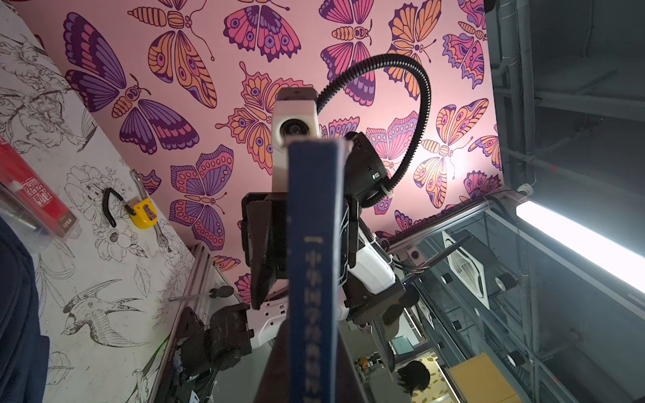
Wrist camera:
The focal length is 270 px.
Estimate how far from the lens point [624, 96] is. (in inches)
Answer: 77.2 in
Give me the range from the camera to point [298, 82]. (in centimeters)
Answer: 64.2 cm
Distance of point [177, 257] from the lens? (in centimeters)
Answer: 63.5 cm
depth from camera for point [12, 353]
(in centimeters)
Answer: 21.3 cm
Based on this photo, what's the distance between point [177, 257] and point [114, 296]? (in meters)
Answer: 0.209 m
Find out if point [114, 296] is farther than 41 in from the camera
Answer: nope
